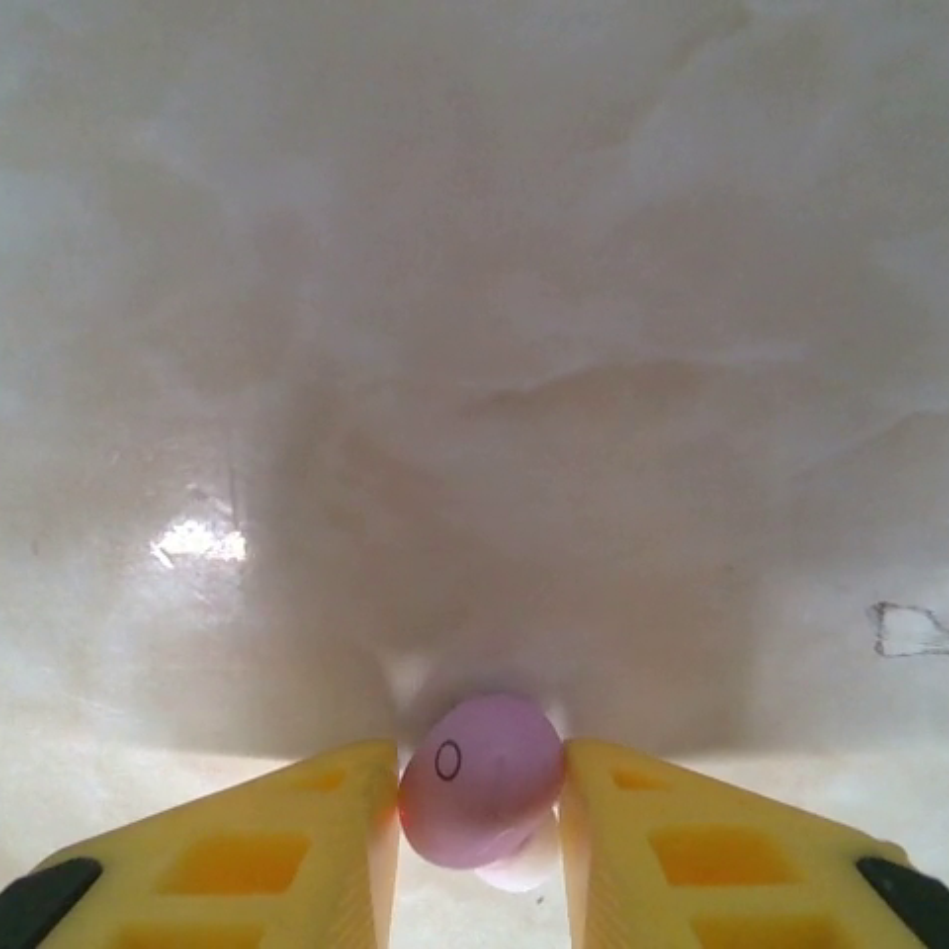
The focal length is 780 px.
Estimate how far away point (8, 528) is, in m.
0.08
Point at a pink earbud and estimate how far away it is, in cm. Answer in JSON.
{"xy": [483, 779], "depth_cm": 8.5}
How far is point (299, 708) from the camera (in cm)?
9.4
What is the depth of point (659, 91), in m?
0.07
